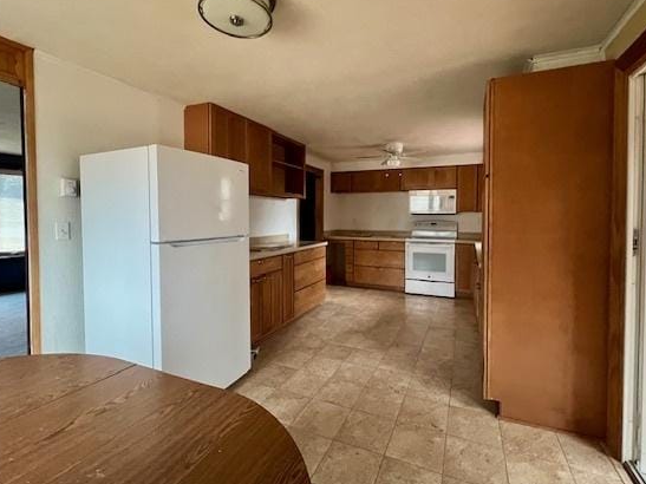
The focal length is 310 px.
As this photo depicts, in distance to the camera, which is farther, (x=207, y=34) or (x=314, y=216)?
(x=314, y=216)

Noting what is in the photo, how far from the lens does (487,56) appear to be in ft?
5.77

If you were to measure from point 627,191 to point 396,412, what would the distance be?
1.70 meters

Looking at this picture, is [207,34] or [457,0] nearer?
[457,0]

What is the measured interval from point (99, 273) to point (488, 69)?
2752 mm

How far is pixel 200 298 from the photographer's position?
1.97 meters

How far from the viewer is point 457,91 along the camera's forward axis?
2293 millimetres

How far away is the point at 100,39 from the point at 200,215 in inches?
42.2

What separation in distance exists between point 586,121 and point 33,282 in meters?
3.19

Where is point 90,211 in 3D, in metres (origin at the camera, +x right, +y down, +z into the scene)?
(-1.39, -0.19, 1.96)

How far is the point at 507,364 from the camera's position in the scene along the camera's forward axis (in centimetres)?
175

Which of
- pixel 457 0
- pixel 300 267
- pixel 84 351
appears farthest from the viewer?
pixel 300 267

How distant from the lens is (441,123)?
312 cm

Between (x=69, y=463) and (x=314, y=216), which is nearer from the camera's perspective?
(x=69, y=463)

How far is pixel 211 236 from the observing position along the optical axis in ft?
6.64

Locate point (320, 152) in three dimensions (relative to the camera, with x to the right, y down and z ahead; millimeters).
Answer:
(-17, -1373, 4712)

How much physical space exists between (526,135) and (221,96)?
7.27ft

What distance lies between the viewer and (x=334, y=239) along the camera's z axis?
17.3 ft

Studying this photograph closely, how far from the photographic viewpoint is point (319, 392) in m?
2.18

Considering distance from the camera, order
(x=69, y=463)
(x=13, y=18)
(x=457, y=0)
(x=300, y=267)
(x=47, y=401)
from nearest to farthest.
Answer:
(x=69, y=463) → (x=47, y=401) → (x=457, y=0) → (x=13, y=18) → (x=300, y=267)

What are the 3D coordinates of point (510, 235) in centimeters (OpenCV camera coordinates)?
(106, -4, 168)

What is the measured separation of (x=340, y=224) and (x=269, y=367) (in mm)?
3655

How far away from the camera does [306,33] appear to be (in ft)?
5.22
